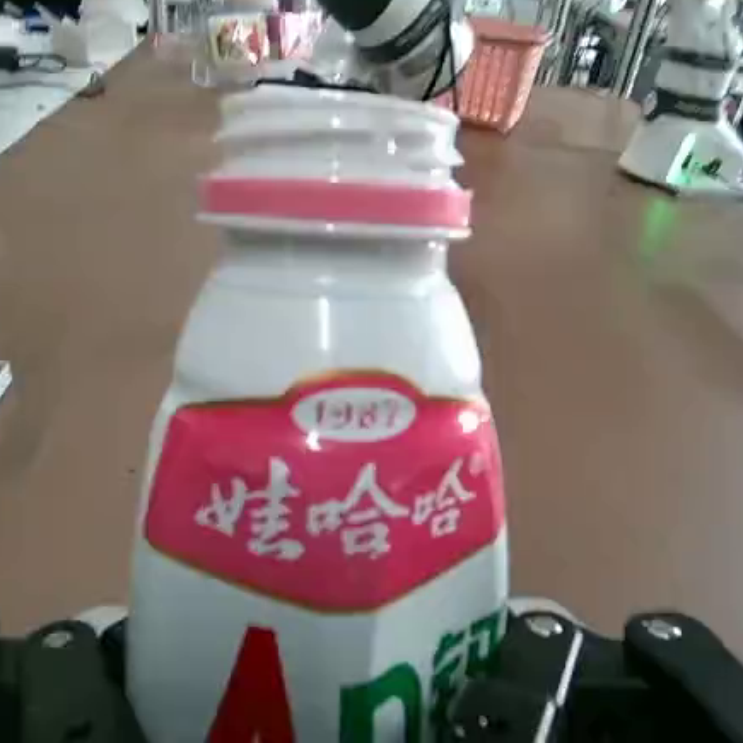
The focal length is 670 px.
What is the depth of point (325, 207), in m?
0.083
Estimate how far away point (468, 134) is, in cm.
122.5
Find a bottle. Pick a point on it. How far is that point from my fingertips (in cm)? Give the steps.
Where the fingertips would meet: pixel (349, 557), depth ~ 15.6 cm
Bottle: pixel (320, 489), depth ~ 7.8 cm
Forward = object depth - fingertip depth = 7.8 - 15.6 = -7.8 cm
Right of the fingertips ~ 0.1 cm
Down from the fingertips ~ -3.3 cm
Straight-line distance = sqrt(forward**2 + right**2 + down**2) = sqrt((-7.8)**2 + 0.1**2 + (-3.3)**2) = 8.5 cm
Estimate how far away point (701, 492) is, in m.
0.490
